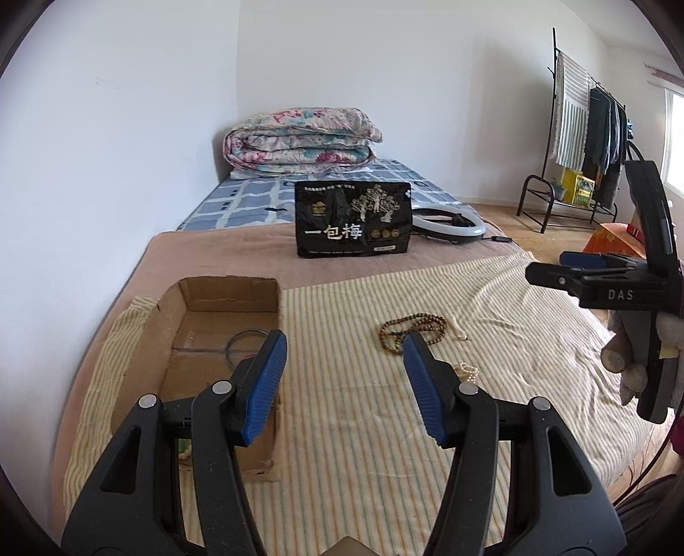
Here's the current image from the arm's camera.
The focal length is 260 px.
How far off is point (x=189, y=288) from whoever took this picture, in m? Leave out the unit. 0.345
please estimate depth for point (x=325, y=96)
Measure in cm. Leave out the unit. 136.6
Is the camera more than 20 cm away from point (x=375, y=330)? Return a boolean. True
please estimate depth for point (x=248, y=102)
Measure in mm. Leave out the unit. 1301
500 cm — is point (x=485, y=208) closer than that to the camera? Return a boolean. True
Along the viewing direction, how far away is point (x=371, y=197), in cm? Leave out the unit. 50.2
